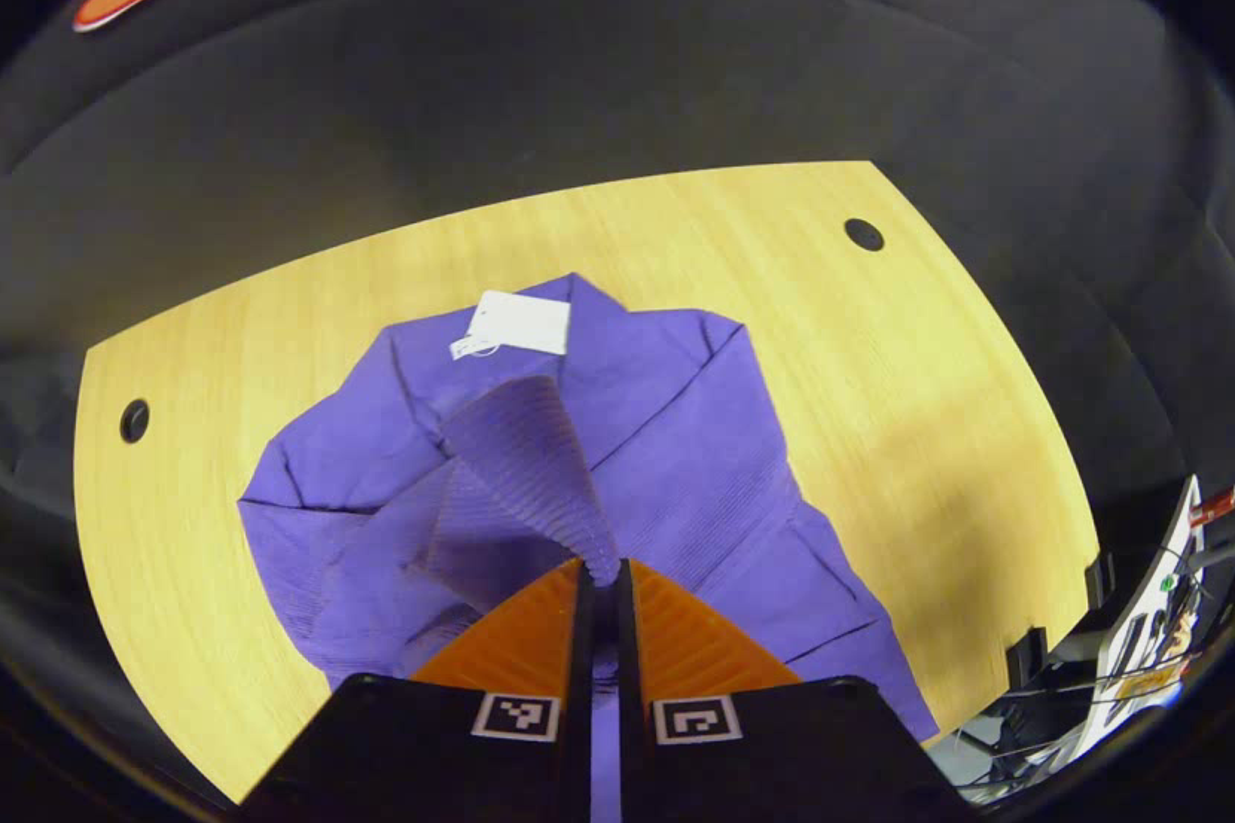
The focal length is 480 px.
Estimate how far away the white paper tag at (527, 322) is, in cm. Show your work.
Physical span ~ 9.1 cm
Opposite edges: (469, 325), (569, 321)
Apparent span = sqrt((569 - 469)**2 + (325 - 321)**2) = 100 px
Distance = focal length * physical span / apparent span = 480 * 9.1 / 100 = 43.7 cm
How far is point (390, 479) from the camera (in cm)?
34.5
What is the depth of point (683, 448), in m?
0.37
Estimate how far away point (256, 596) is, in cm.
29.6
